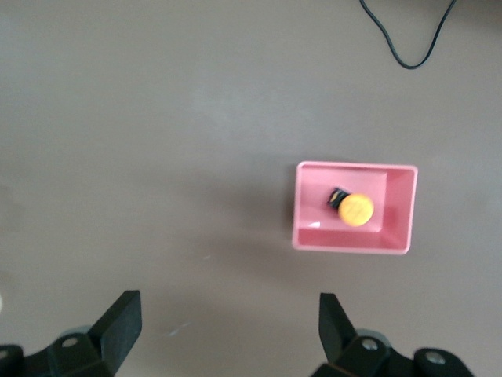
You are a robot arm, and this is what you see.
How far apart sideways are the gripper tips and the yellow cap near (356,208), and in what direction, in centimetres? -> Something like 13.4 centimetres right.
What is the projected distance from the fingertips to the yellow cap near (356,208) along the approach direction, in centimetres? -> I'd say 19.4 centimetres.
